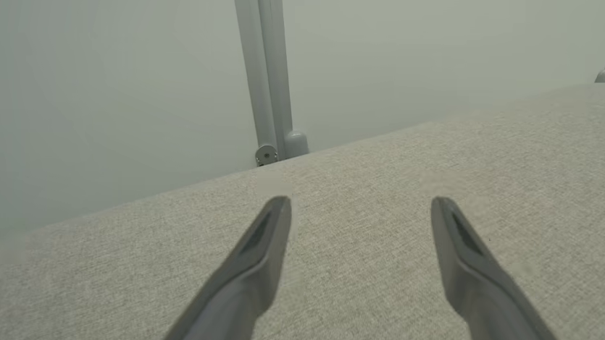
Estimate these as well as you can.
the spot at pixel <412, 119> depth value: 0.72 m
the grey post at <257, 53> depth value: 0.54 m
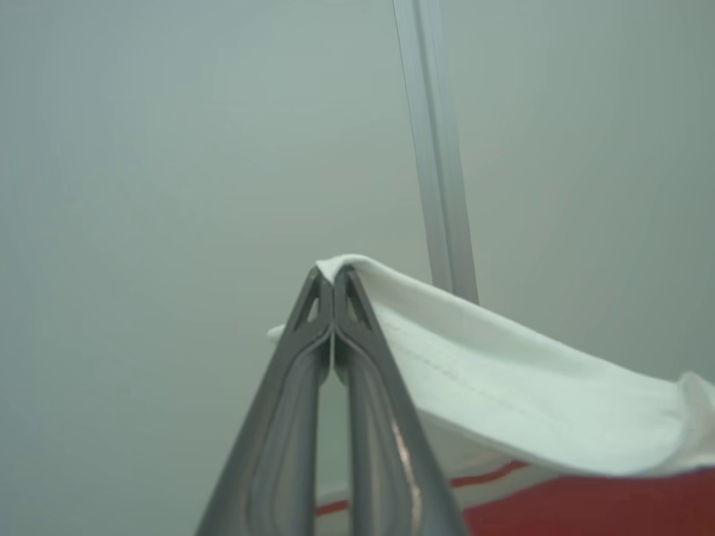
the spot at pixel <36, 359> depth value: 0.40 m
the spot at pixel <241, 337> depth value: 0.46 m
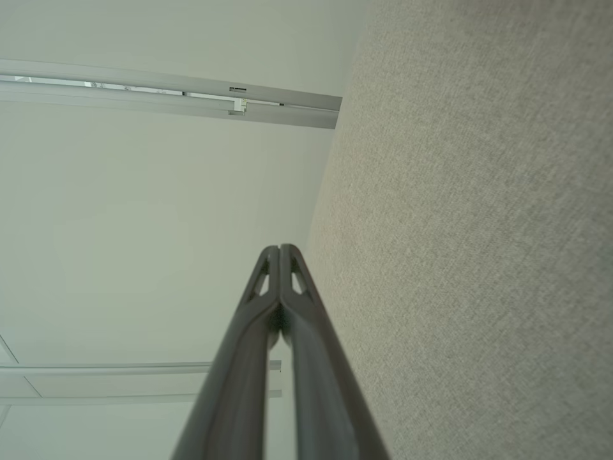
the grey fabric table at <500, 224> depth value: 0.17 m
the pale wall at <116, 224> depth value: 0.69 m
